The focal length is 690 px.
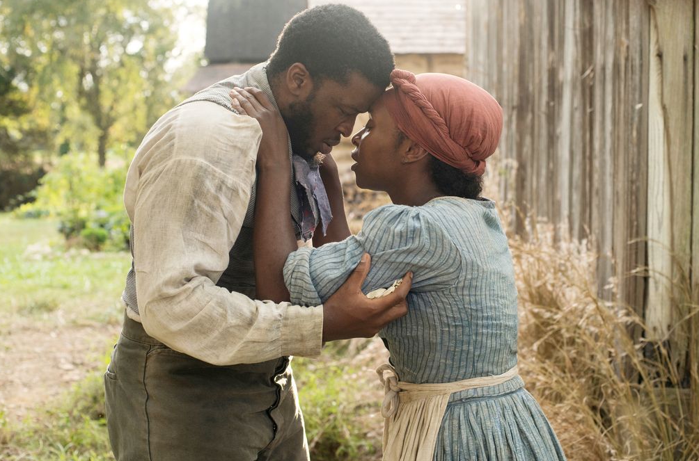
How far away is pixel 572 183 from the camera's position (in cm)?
457

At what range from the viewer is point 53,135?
26.7 m

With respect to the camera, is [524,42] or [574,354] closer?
[574,354]

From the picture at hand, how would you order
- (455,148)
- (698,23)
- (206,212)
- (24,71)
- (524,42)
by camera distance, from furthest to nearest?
1. (24,71)
2. (524,42)
3. (698,23)
4. (455,148)
5. (206,212)

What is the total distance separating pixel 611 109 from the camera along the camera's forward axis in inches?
152

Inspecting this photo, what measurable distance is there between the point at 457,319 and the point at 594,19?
2862 mm

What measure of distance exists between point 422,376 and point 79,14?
84.1 feet

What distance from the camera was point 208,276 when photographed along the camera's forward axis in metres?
1.75

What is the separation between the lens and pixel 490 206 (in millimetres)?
2115

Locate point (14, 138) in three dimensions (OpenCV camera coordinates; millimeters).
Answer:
(-11934, -3271, 24679)

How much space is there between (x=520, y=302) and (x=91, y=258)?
844cm

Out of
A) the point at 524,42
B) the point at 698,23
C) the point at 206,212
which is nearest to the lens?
the point at 206,212

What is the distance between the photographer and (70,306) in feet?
25.2

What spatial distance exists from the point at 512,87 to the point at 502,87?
0.31 metres

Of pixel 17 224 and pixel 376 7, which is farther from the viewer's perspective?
pixel 17 224

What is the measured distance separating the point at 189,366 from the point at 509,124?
4.53 metres

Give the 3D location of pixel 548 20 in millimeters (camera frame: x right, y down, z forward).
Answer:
(1417, -1499, 4938)

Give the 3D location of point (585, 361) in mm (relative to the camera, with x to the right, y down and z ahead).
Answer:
(1160, 648, 3412)

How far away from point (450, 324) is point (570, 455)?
180 cm

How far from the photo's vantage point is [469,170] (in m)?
2.09

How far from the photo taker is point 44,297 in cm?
783

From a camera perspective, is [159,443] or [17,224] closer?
[159,443]

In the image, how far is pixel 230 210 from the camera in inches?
69.8
